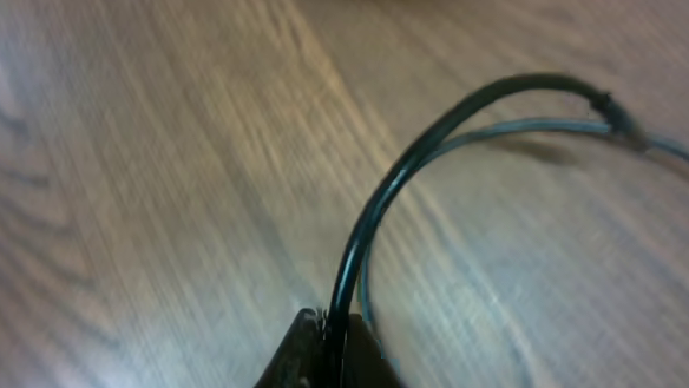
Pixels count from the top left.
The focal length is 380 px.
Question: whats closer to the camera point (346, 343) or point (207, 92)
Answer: point (346, 343)

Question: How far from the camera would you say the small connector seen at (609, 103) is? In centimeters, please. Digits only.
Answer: 19

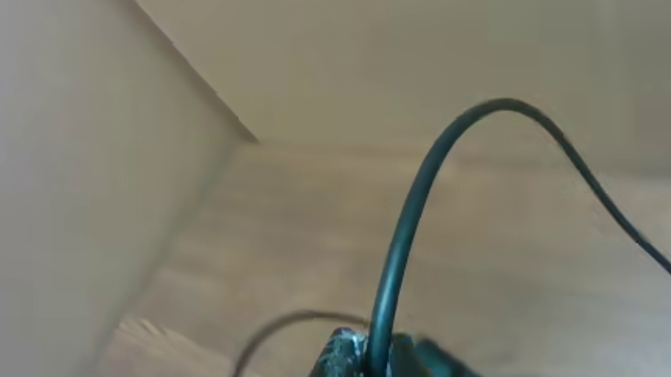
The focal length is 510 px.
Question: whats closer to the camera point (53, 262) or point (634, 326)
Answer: point (634, 326)

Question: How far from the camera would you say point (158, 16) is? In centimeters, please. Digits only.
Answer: 82

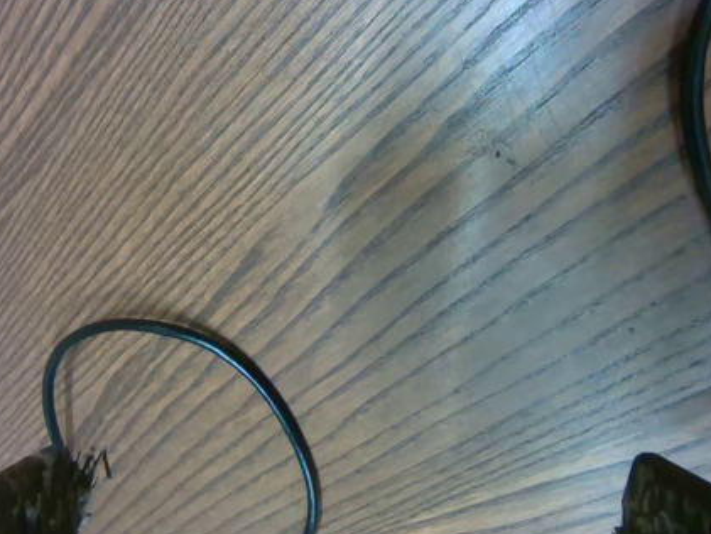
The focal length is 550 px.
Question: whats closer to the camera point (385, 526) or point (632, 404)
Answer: point (632, 404)

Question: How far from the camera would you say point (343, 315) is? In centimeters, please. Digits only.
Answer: 19

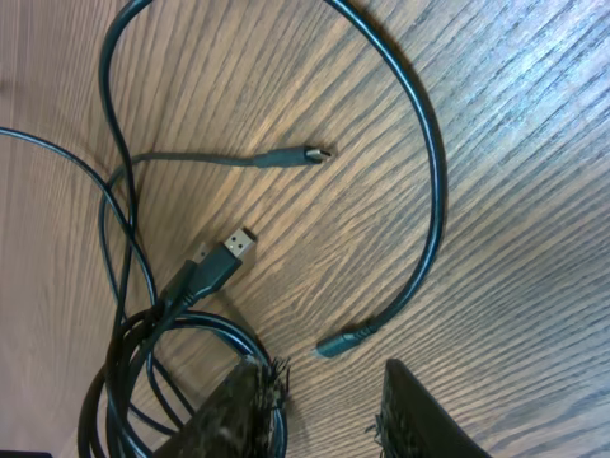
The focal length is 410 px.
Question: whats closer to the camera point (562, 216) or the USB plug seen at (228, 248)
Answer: point (562, 216)

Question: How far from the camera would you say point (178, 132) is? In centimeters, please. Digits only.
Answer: 23

